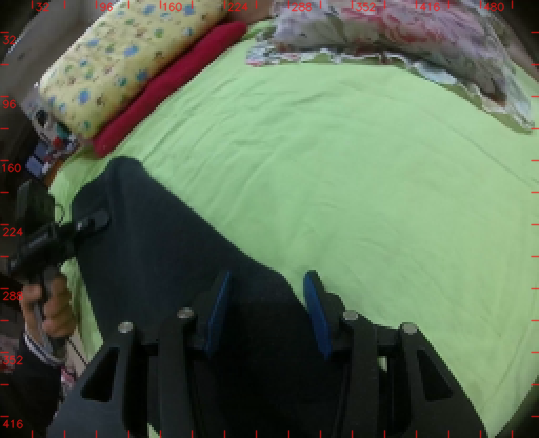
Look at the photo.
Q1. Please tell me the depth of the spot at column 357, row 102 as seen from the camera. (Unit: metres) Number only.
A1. 0.152

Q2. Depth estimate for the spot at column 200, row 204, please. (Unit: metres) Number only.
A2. 0.164

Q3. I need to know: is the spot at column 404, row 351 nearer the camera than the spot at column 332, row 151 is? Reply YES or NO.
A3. YES

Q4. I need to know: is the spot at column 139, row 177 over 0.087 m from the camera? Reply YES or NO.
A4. YES

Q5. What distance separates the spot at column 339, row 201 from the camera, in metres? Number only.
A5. 0.124

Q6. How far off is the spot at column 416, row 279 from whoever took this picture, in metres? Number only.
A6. 0.090

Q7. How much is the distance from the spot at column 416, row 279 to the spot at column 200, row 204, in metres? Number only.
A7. 0.163

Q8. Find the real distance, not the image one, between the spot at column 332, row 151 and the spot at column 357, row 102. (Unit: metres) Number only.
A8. 0.067

